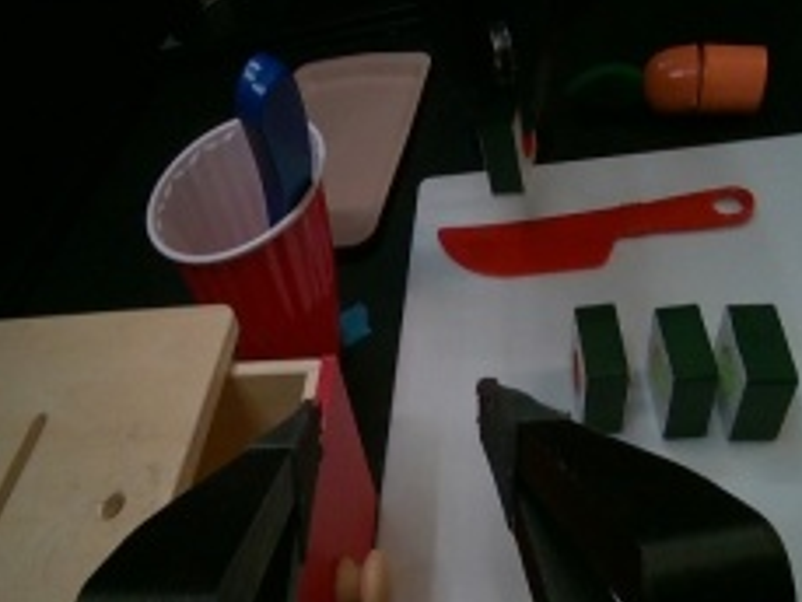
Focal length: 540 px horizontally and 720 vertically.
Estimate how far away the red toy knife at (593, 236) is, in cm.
31.4
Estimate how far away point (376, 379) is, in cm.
31.9
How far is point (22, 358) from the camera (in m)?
0.241
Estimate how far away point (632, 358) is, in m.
0.284
